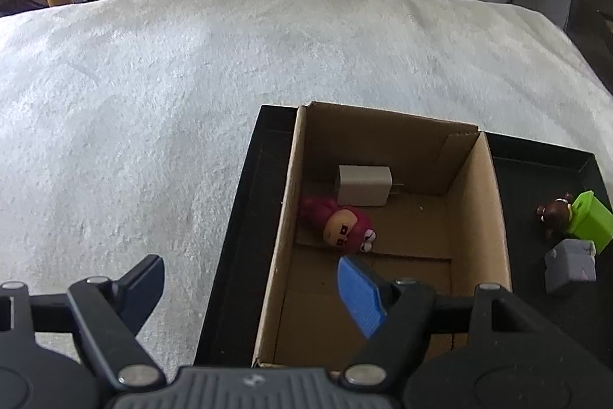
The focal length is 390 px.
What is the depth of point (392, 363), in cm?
6.2
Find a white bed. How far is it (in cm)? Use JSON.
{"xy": [101, 114], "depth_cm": 47.3}
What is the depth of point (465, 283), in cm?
26.1
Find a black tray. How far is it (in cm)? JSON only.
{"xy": [242, 218], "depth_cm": 34.2}
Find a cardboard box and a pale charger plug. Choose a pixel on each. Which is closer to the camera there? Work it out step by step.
Cardboard box: pixel (494, 218), depth ≈ 23.4 cm
Pale charger plug: pixel (365, 185), depth ≈ 31.9 cm
Compare the depths: 23.4 < 31.9
Closer: cardboard box
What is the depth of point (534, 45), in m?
0.53
